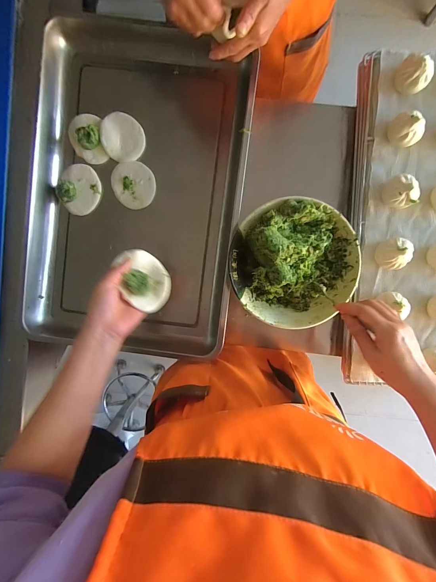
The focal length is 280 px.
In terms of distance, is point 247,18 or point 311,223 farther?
point 311,223

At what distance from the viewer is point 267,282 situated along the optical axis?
0.483 metres

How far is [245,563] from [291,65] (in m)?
0.732

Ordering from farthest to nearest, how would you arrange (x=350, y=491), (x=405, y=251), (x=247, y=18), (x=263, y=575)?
(x=405, y=251)
(x=247, y=18)
(x=350, y=491)
(x=263, y=575)

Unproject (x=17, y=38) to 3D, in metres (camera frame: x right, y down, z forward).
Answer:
(-0.337, -0.424, 0.467)

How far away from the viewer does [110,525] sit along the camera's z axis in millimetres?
180

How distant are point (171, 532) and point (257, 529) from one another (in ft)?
0.179

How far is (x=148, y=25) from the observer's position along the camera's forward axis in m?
0.493

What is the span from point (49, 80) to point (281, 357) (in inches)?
26.61

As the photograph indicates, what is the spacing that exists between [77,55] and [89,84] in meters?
0.044

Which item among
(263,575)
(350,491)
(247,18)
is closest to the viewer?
(263,575)

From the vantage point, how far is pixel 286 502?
19.4cm

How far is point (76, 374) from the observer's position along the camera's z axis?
1.126ft

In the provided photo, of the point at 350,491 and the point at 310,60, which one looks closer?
the point at 350,491

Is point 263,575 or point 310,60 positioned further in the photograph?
point 310,60

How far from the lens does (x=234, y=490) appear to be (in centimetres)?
20.0

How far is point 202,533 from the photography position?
17.4 cm

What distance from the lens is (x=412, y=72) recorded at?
449mm

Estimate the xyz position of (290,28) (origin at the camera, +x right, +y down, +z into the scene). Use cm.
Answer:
(12.3, -44.6, 47.8)

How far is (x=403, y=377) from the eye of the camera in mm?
336

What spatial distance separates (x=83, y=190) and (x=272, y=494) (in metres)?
0.560

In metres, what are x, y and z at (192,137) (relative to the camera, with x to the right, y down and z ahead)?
(-0.049, -0.298, 0.541)

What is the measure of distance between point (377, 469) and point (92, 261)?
21.52 inches
